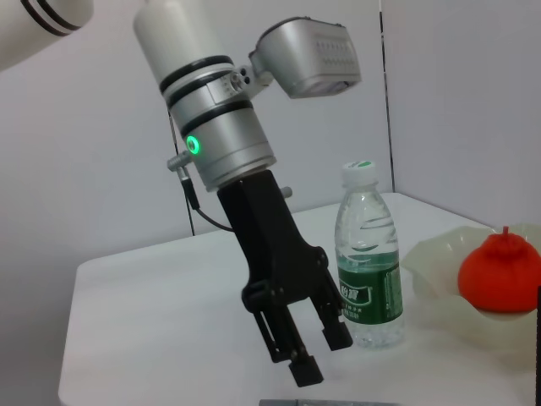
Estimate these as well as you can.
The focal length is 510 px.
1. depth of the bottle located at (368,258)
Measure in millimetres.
469 mm, roughly.
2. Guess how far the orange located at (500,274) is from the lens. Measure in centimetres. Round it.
Somewhere near 51 cm.
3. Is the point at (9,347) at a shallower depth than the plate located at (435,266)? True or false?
False.
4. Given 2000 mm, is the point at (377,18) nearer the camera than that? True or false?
True.
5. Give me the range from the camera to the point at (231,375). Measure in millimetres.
Its depth is about 486 mm.
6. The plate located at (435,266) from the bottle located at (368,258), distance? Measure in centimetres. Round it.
14 cm or so.
